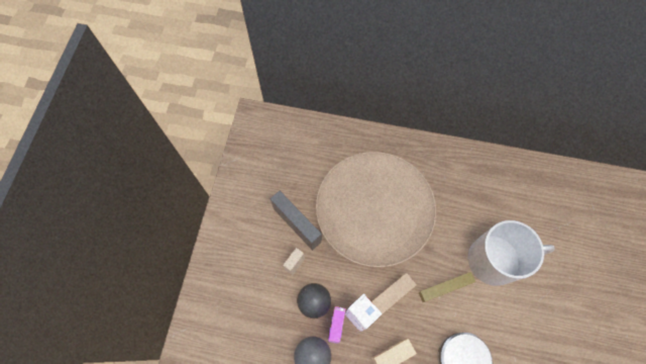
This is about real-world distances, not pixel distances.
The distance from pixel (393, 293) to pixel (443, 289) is 93 millimeters.
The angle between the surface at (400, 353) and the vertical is 90°.
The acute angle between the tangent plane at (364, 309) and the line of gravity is 90°.
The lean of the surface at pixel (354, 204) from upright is 90°.
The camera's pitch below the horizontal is 69°.
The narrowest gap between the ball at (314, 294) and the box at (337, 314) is 8 millimeters.
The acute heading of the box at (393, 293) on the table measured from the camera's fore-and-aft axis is 51°.
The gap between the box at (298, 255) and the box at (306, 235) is 21 millimeters.
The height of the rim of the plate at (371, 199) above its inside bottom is 21 millimeters.
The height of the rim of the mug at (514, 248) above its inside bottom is 91 millimeters.
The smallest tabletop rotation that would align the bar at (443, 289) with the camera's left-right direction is 20°.
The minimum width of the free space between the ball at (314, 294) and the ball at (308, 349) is 28 millimeters.
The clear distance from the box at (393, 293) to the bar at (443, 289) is 13 millimeters.
